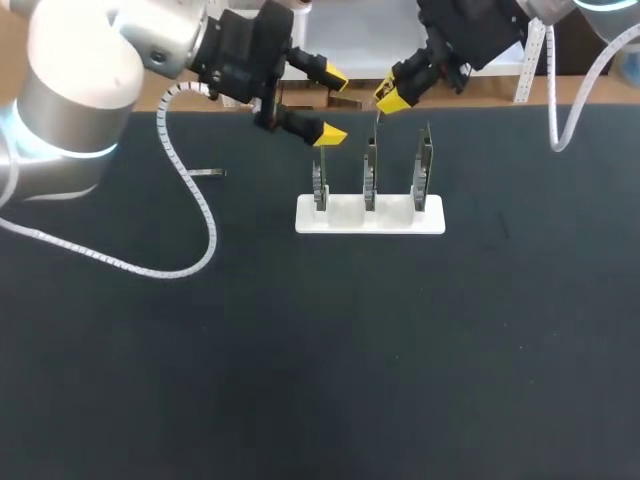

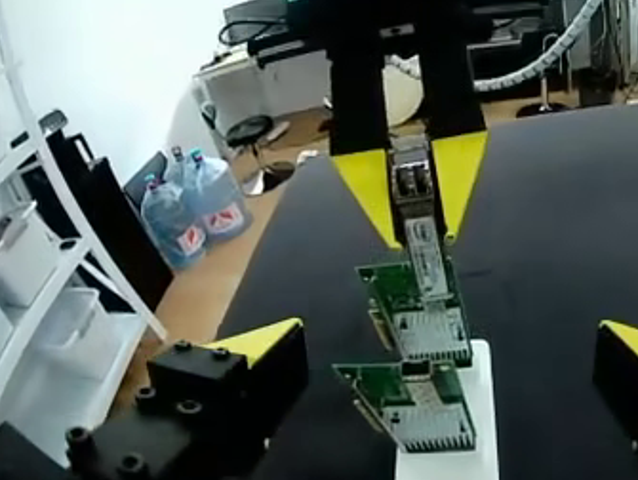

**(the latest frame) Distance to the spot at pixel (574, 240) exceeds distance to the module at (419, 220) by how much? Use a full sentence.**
Along the optical axis, the spot at pixel (574, 240) is offset behind the module at (419, 220) by 25.0 cm.

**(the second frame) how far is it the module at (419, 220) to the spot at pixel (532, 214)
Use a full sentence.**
The distance separating the module at (419, 220) and the spot at pixel (532, 214) is roughly 38.7 cm.

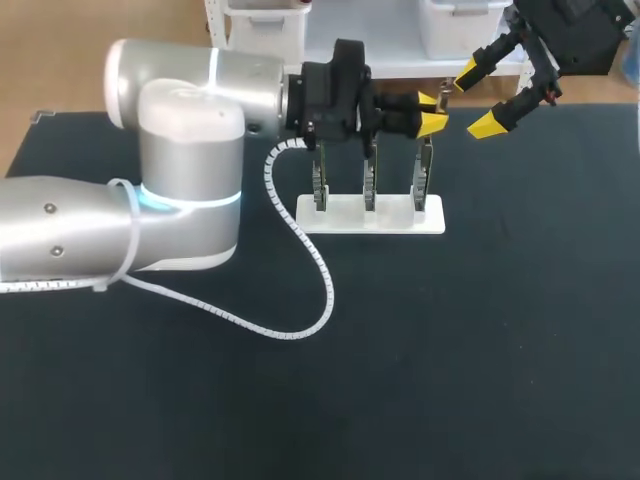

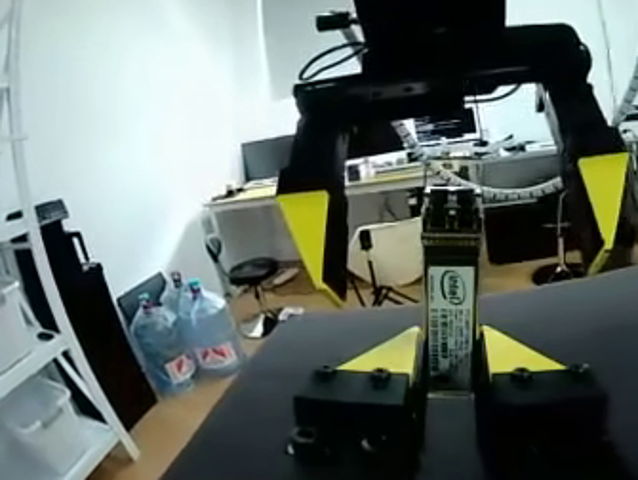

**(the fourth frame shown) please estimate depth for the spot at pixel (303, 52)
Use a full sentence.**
From the lens, the spot at pixel (303, 52) is about 297.5 cm away.

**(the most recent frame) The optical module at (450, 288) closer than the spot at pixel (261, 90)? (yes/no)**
Yes

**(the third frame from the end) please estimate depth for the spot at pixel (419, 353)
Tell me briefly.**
The depth of the spot at pixel (419, 353) is 30.4 cm.

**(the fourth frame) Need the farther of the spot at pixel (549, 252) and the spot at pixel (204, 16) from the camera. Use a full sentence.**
Out of the spot at pixel (549, 252) and the spot at pixel (204, 16), the one further from the camera is the spot at pixel (204, 16).

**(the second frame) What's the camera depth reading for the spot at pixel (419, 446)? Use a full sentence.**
The z-distance from the camera to the spot at pixel (419, 446) is 25.8 cm.

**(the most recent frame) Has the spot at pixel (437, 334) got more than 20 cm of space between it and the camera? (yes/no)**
No

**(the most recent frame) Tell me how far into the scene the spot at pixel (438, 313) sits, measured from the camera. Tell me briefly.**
The depth of the spot at pixel (438, 313) is 10.3 cm.

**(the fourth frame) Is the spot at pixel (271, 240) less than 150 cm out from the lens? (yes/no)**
No

